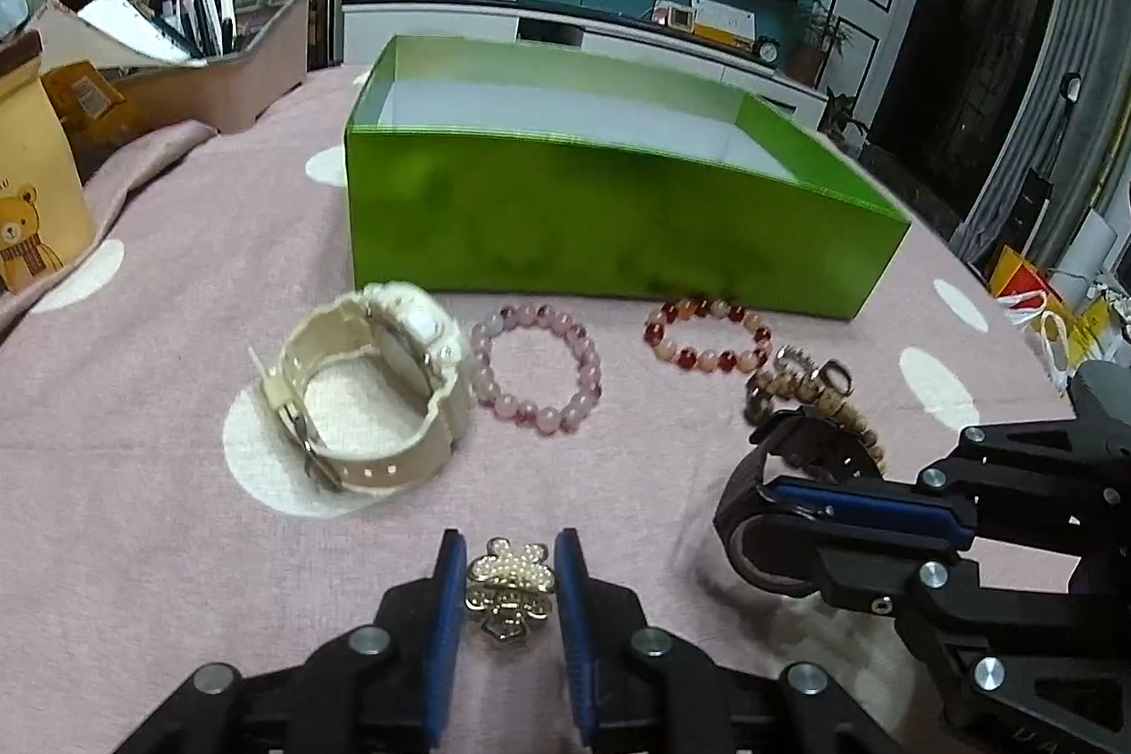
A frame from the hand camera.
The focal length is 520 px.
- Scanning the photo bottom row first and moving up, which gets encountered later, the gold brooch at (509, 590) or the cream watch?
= the cream watch
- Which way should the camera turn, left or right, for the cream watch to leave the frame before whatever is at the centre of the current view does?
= right
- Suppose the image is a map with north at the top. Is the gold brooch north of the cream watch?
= no
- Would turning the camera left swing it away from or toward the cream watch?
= toward
